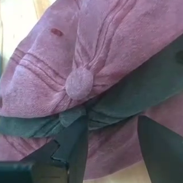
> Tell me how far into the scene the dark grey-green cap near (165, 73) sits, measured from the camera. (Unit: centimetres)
10.2
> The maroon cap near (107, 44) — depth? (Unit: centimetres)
9.3
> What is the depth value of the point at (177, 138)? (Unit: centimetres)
7.4
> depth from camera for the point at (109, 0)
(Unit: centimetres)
9.8
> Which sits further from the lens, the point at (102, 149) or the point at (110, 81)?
point at (102, 149)
